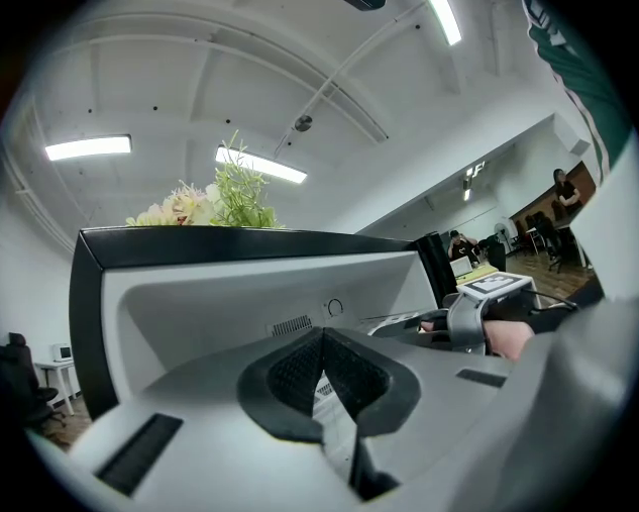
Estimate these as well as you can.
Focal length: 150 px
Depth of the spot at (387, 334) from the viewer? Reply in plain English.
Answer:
The distance from the camera to the spot at (387, 334) comes out to 16.5 centimetres.
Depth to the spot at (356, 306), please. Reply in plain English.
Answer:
The spot at (356, 306) has a depth from the camera of 36.9 centimetres.
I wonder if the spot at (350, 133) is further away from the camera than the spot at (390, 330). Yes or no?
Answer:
yes
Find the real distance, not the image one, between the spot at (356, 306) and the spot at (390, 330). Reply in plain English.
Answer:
The real-world distance between the spot at (356, 306) and the spot at (390, 330) is approximately 20.4 centimetres.
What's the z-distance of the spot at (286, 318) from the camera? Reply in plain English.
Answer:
The camera is separated from the spot at (286, 318) by 27.8 centimetres.
